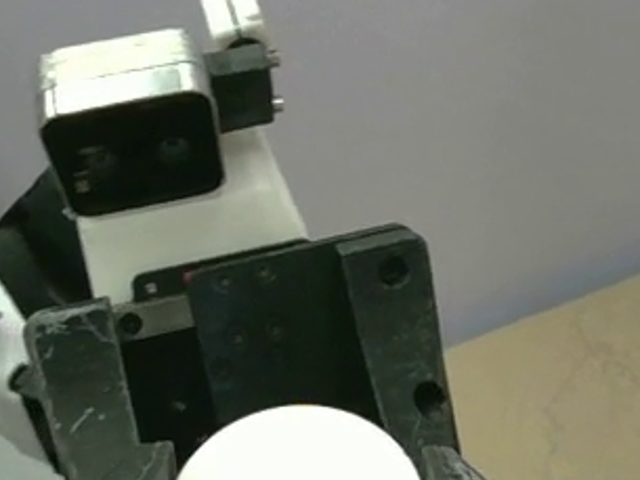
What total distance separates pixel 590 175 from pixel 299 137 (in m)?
0.254

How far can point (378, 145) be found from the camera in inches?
29.39

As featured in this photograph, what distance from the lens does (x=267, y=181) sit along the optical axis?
0.248 metres

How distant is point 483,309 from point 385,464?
2.365 ft

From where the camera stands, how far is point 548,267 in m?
0.824

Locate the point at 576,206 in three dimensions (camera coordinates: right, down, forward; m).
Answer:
(0.223, -0.029, 0.793)

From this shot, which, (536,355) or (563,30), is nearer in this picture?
(563,30)

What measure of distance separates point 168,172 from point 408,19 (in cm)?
49.7

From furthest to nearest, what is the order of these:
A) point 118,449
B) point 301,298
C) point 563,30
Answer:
point 563,30 → point 301,298 → point 118,449

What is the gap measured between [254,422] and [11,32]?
598 mm

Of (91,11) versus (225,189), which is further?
(91,11)

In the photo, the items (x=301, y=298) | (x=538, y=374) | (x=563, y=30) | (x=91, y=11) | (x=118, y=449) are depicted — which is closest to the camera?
(x=118, y=449)

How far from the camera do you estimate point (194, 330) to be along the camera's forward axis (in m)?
0.241

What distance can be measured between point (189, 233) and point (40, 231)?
0.250ft

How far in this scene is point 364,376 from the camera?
232 millimetres

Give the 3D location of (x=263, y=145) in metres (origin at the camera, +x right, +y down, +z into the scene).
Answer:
(-0.015, -0.026, 0.248)

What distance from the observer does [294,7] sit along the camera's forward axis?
0.680 m

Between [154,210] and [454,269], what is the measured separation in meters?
0.599

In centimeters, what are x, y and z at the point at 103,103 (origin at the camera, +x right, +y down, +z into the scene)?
(-5.0, -3.1, 20.9)

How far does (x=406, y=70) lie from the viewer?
2.347ft

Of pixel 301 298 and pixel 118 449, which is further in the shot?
pixel 301 298

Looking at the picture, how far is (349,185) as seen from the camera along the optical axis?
30.02 inches

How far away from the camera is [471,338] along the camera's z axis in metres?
0.858
